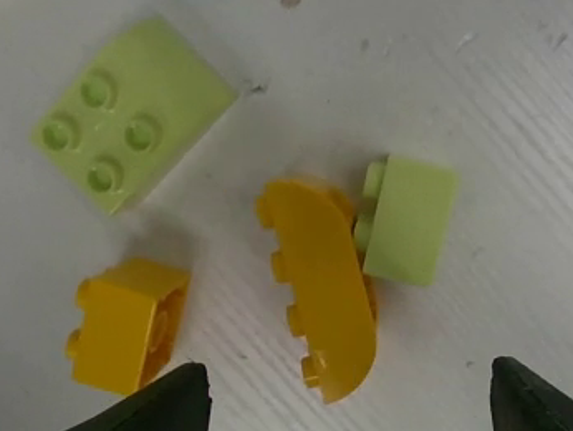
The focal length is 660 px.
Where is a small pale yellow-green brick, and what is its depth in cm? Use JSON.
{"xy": [408, 219], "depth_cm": 17.2}
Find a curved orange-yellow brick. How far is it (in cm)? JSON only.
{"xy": [320, 285], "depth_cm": 17.8}
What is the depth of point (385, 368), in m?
0.215
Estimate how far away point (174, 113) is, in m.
0.179
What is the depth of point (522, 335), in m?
0.212
